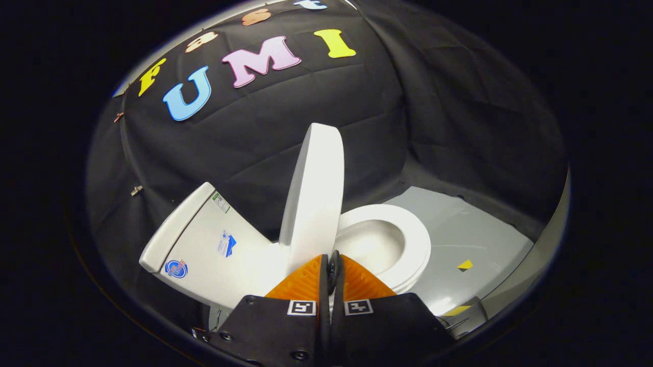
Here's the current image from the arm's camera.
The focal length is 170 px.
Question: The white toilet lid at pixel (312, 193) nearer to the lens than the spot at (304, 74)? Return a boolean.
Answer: True

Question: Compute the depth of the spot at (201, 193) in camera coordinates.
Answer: Around 337 mm.

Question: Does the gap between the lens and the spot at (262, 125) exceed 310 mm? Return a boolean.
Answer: True

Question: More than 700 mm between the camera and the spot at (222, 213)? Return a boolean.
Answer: False

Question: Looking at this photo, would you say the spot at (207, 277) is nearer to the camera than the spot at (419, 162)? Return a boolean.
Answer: True

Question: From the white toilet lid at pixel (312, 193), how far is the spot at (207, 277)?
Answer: Around 303 mm.

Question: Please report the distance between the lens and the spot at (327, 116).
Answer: Around 731 mm.

